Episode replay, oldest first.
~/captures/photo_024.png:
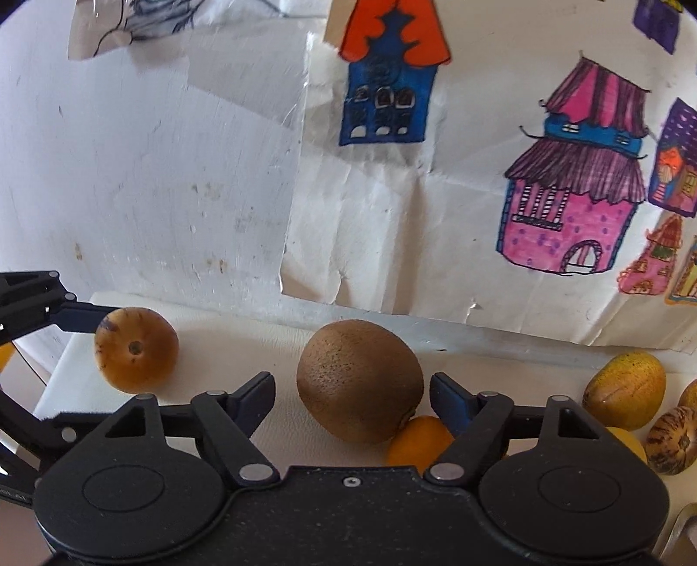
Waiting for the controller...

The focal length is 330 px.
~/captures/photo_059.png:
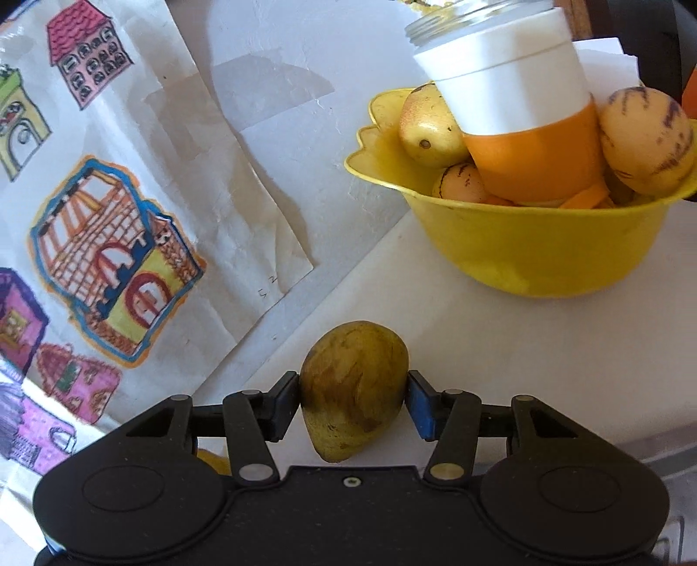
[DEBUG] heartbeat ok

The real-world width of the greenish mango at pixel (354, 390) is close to 0.042 m.
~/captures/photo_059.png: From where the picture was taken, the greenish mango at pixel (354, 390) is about 0.120 m away.
